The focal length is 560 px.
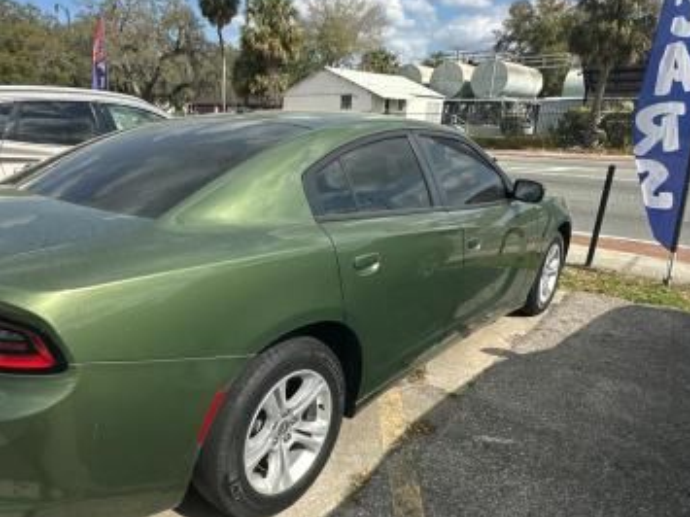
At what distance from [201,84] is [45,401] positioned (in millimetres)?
48419

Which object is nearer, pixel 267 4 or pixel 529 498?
pixel 529 498

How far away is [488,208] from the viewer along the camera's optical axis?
337cm

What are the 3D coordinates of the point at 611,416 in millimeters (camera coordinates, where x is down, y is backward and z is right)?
(864, -3187, 1415)

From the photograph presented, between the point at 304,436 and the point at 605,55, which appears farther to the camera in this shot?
the point at 605,55

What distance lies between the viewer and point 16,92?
478cm

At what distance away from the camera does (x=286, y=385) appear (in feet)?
7.00

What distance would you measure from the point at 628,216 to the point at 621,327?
20.0 ft

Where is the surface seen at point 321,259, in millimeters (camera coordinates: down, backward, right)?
(7, -2116, -96)

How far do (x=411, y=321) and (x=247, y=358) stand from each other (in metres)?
1.04

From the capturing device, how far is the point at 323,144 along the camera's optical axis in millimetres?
2468

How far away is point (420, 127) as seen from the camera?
3.16 metres

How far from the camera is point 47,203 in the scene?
215 cm

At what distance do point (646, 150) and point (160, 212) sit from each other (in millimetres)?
4895

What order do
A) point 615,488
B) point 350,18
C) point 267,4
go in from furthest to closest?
point 350,18 > point 267,4 > point 615,488

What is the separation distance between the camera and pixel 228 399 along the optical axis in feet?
6.02

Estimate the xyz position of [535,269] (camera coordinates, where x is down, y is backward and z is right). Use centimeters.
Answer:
(9, -415, 131)

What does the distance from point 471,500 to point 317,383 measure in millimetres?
839

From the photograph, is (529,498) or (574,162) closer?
(529,498)

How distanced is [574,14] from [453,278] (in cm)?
2965

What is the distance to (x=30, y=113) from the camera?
4768 mm

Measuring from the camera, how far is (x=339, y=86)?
38.0 meters

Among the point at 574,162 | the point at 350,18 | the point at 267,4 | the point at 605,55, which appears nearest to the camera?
the point at 574,162
